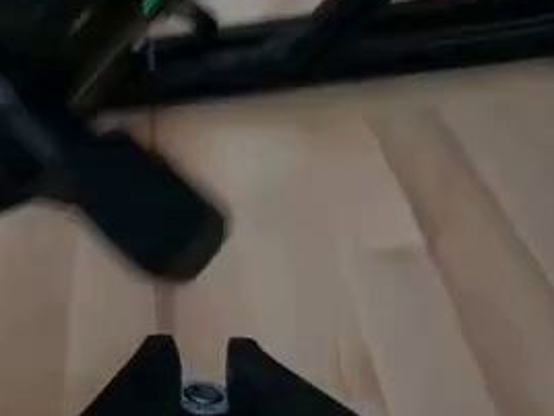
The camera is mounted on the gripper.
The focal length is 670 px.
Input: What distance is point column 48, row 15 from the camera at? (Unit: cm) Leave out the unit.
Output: 16.8
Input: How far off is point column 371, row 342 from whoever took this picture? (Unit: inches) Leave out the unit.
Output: 12.3
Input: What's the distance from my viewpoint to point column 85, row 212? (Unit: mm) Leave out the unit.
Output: 178
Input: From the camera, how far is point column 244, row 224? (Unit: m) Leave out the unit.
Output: 0.374
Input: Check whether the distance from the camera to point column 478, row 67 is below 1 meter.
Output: yes
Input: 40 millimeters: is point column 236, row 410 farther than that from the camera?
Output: yes
